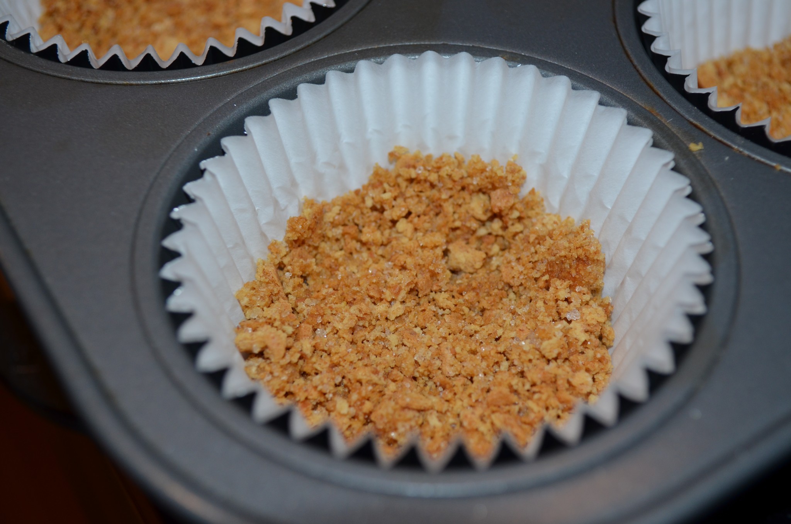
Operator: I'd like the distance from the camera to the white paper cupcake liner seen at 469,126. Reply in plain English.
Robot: Its depth is about 11.4 cm.
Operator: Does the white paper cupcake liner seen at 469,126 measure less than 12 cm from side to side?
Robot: Yes
